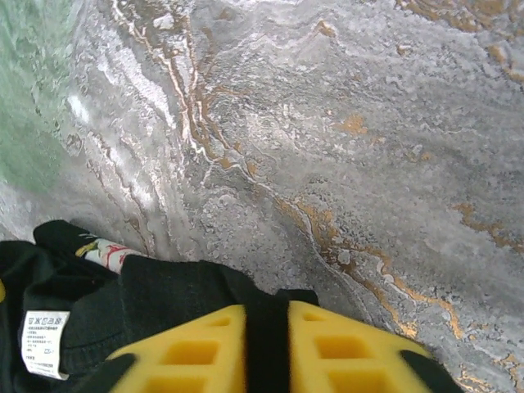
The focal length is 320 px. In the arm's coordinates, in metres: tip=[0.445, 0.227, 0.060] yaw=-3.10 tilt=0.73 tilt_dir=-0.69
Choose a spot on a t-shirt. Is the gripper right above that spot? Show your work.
T-shirt: at (164, 286)
Where the gripper would land: (266, 317)
Error right in the picture ~ -0.039 m
Error up in the picture ~ 0.006 m
Picture right, in the arm's axes = (cos(yaw), sin(yaw)) = (cos(-3.10), sin(-3.10)) = (-0.999, -0.042)
Picture up, in the arm's axes = (-sin(yaw), cos(yaw)) = (0.042, -0.999)
Move = error right * picture right + error up * picture up = -0.039 * (-0.999, -0.042) + 0.006 * (0.042, -0.999) = (0.039, -0.004) m
Goal = tip + move = (0.445, 0.227) + (0.039, -0.004) = (0.484, 0.223) m
Length of the move = sqrt(0.039**2 + (-0.004)**2) = 0.039 m
Lined up (within 0.02 m)? 0.039 >= 0.02, so no
